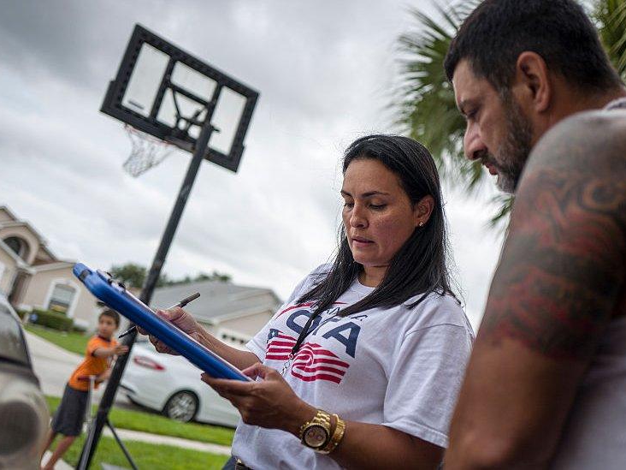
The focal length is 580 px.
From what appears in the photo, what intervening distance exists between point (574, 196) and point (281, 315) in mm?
1321

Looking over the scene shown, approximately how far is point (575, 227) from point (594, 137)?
137 mm

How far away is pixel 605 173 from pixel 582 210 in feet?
0.20

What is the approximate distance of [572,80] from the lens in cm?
100

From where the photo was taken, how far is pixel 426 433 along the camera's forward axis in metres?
1.37

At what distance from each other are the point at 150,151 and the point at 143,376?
4897mm

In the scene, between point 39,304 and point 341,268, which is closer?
point 341,268

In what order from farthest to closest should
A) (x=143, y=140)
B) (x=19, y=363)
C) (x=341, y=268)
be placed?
(x=143, y=140) > (x=341, y=268) > (x=19, y=363)

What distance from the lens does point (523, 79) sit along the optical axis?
1018 millimetres

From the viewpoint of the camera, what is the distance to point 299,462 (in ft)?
5.01

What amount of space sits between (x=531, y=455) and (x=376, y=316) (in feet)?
2.94

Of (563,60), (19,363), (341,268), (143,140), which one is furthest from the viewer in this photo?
(143,140)

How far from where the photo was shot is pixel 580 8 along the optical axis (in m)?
1.11

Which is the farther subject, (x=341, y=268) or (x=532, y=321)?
(x=341, y=268)

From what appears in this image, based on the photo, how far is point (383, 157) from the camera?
1.91m

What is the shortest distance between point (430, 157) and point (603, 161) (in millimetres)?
1234

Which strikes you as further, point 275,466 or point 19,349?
point 275,466

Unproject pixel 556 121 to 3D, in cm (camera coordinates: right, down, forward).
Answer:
(42, -20, 99)

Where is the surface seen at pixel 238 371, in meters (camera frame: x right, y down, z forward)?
(-0.17, 0.32, 1.36)

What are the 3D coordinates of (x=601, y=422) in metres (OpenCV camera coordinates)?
(0.41, 0.27, 0.80)

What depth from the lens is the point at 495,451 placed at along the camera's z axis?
0.75 m

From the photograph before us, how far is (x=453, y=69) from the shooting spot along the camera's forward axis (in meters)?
1.22

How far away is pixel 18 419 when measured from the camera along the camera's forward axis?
1137 mm
